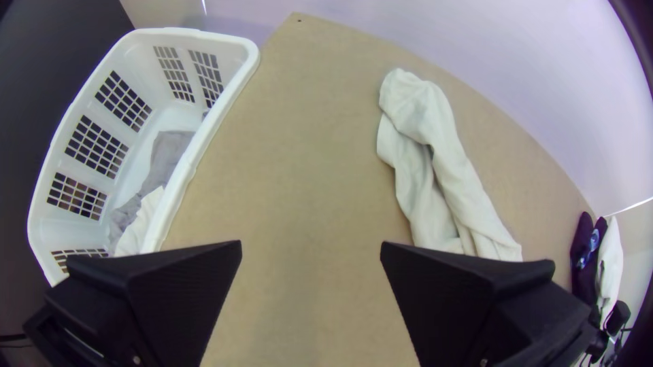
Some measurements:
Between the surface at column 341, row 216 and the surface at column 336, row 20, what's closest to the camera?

surface at column 341, row 216

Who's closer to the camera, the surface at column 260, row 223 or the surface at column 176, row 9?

surface at column 260, row 223

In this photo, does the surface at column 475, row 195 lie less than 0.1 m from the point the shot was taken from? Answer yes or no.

no

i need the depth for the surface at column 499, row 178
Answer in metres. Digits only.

0.311

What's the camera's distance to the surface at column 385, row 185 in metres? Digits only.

0.291

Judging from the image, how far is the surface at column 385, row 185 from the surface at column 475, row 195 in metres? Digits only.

0.129

